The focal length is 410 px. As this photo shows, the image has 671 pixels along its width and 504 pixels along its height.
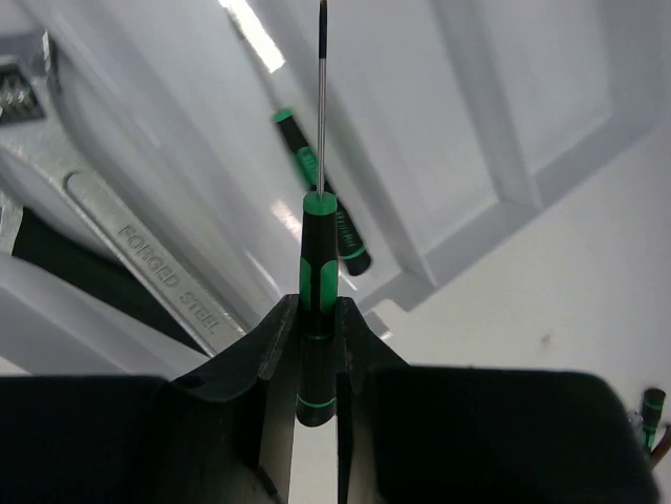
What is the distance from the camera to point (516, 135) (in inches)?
8.93

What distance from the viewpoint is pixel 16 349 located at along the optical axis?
205mm

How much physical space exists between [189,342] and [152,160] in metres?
0.10

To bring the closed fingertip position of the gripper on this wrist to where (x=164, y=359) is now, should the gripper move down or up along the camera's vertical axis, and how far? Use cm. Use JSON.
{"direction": "down", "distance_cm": 4.1}

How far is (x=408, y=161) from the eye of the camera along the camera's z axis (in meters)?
0.24

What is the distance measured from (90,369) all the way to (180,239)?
88 mm

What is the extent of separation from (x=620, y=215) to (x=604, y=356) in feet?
0.49

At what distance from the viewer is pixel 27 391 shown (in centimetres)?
3.3

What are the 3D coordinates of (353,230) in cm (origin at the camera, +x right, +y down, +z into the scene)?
(1.2, -1.5, 22.6)

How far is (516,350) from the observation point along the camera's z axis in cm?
34.1

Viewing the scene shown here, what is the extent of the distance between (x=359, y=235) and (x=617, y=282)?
0.27 meters

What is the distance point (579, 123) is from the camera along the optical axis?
0.27m

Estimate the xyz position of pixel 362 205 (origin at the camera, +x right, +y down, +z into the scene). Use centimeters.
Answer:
(1.8, -3.1, 23.7)

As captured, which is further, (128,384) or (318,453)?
(318,453)

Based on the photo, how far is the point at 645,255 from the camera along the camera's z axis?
350mm

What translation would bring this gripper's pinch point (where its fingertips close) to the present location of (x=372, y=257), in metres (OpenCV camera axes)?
(0.031, -0.017, 0.104)

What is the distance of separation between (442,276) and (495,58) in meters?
0.13

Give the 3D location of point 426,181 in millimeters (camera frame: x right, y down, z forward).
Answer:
(57, -46, 247)

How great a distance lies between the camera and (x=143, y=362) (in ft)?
0.75

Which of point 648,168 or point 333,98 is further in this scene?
point 648,168

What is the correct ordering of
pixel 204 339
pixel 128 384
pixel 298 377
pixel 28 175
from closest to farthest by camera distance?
pixel 128 384 < pixel 298 377 < pixel 28 175 < pixel 204 339

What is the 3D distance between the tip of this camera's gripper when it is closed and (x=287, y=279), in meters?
0.09

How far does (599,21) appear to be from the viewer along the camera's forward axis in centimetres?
24.6

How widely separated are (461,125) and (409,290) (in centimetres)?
10.2

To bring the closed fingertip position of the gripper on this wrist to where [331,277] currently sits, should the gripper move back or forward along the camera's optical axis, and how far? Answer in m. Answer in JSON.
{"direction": "back", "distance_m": 0.022}

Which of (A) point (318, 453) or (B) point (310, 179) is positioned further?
(A) point (318, 453)

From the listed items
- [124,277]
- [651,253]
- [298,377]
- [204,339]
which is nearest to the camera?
[298,377]
